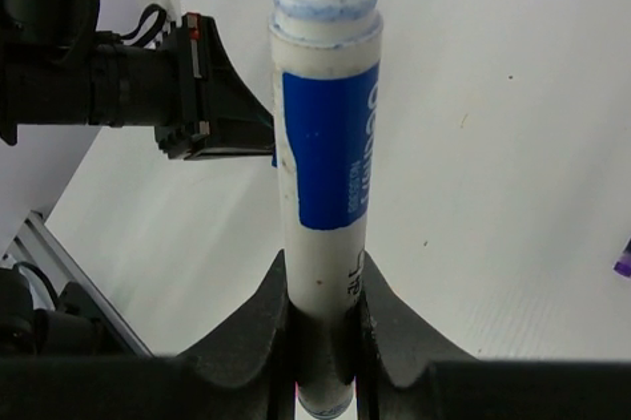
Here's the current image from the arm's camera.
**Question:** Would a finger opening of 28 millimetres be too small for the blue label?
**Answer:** no

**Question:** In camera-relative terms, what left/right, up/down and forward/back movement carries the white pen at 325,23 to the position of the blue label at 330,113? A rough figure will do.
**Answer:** right 1 millimetre / down 10 millimetres / forward 8 millimetres

